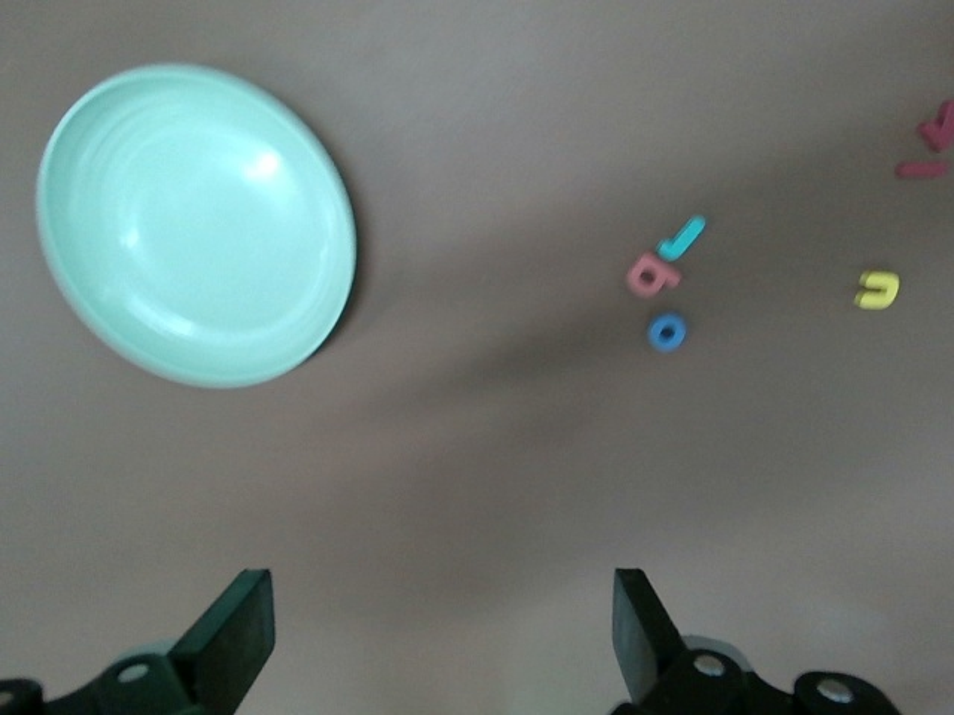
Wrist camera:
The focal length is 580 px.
Q1. My fingers vs the green plate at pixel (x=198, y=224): how far apart, left to right? Reply in plain English.
A1. Relative to the jaws, the side-to-side position of the green plate is 17.7 cm left.

Q2. Report the distance the green plate lies ahead of the fingertips along the gripper's heading. Reply in plain English.
A2. Along the tool axis, the green plate sits beyond the tool tip by 22.8 cm.

Q3. Teleop question: on the wrist feed, do I drive up or down to aim at the green plate? Reply in plain English.
A3. To point right at the green plate, the image-frame shift for the gripper is up.

